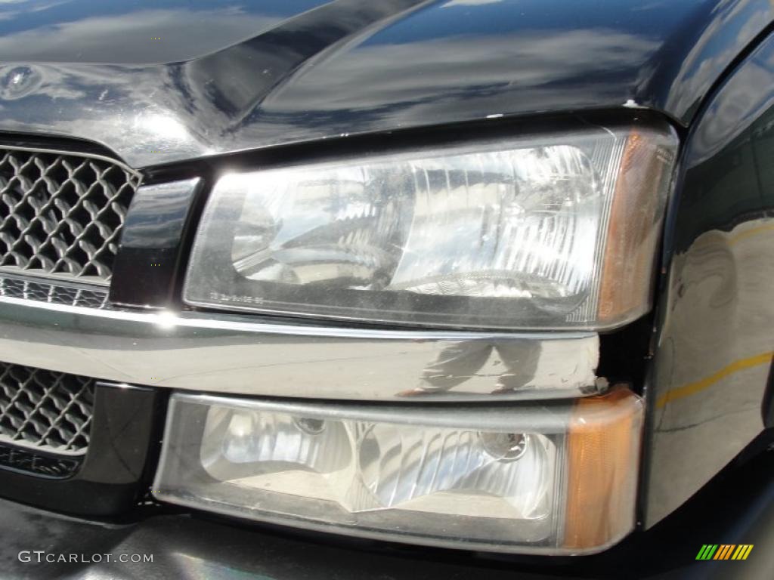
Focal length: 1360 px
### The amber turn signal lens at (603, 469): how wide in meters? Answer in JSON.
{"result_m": 0.06}

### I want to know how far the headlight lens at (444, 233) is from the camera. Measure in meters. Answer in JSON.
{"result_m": 1.30}

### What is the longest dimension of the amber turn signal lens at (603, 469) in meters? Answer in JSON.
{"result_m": 0.15}

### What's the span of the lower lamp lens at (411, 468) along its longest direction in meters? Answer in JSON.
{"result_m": 0.45}

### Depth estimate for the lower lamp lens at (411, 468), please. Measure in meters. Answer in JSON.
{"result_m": 1.31}

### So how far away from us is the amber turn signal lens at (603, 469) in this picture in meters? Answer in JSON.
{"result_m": 1.25}

